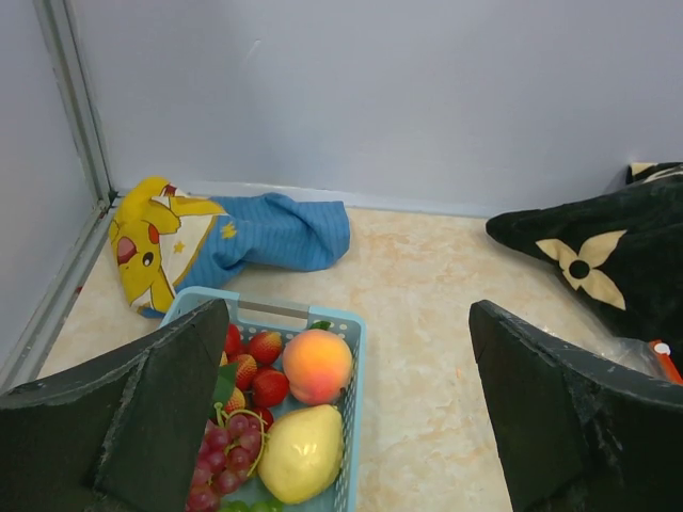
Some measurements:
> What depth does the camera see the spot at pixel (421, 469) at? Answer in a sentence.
The spot at pixel (421, 469) has a depth from the camera of 436 millimetres.
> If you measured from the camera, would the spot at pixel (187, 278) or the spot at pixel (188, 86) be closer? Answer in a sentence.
Out of the spot at pixel (187, 278) and the spot at pixel (188, 86), closest to the camera is the spot at pixel (187, 278).
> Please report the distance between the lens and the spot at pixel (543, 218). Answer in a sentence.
In camera coordinates, the spot at pixel (543, 218) has a depth of 669 millimetres.
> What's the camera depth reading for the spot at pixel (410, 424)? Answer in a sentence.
In this image, the depth of the spot at pixel (410, 424) is roughly 473 millimetres.
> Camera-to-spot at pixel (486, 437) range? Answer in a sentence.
From the lens, the spot at pixel (486, 437) is about 475 millimetres away.
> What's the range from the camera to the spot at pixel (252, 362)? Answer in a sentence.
Measured from the camera, the spot at pixel (252, 362) is 429 millimetres away.
